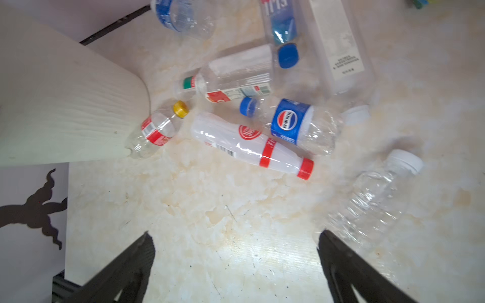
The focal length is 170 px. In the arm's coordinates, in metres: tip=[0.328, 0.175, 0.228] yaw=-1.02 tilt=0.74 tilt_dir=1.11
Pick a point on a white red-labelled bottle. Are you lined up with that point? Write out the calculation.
White red-labelled bottle: pixel (243, 142)
Going straight down, the gripper lands at: (288, 192)
Error right in the image ~ -0.057 m
Error up in the image ~ 0.076 m
Image right, in the arm's axes = (cos(yaw), sin(yaw)) = (cos(-1.02), sin(-1.02)) = (0.523, -0.852)
Image up, in the arm's axes = (-sin(yaw), cos(yaw)) = (0.852, 0.523)
Move = error right * image right + error up * image up = -0.057 * (0.523, -0.852) + 0.076 * (0.852, 0.523) = (0.035, 0.088) m
New position = tip + move = (0.328, 0.175) + (0.035, 0.088) = (0.363, 0.263) m
Length of the move = sqrt(0.035**2 + 0.088**2) = 0.095 m
Lined up (within 0.02 m)? 0.095 >= 0.02, so no
